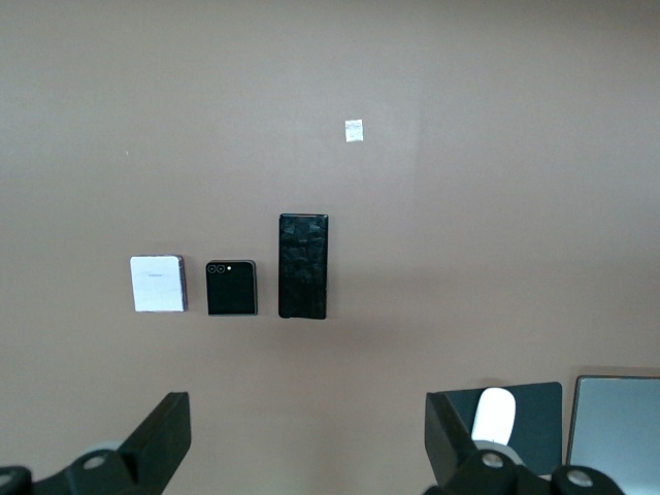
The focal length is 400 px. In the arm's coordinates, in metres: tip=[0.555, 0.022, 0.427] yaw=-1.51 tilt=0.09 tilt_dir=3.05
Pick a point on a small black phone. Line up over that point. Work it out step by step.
Small black phone: pixel (303, 232)
Going straight down, the gripper lands at: (330, 241)
Error right in the image ~ -0.039 m
Error up in the image ~ 0.015 m
Image right, in the arm's axes = (cos(yaw), sin(yaw)) = (cos(-1.51), sin(-1.51)) = (0.061, -0.998)
Image up, in the arm's axes = (-sin(yaw), cos(yaw)) = (0.998, 0.061)
Move = error right * image right + error up * image up = -0.039 * (0.061, -0.998) + 0.015 * (0.998, 0.061) = (0.013, 0.040) m
New position = tip + move = (0.555, 0.022) + (0.013, 0.040) = (0.568, 0.062) m
Distance to move = sqrt(0.013**2 + 0.040**2) = 0.042 m
Lined up before the move (within 0.02 m)? 0.042 >= 0.02, so no
